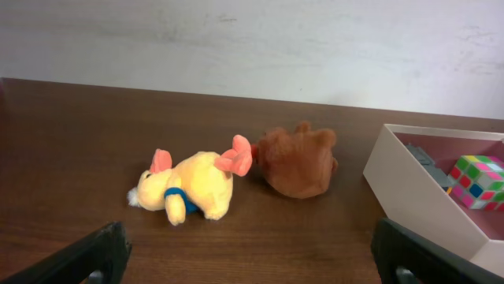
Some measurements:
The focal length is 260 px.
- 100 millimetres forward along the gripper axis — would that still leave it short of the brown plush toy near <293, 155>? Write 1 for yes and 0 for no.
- 1
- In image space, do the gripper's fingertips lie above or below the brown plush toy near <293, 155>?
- below
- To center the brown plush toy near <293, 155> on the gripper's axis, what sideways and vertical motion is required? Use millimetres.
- 51 millimetres to the right, then 86 millimetres down
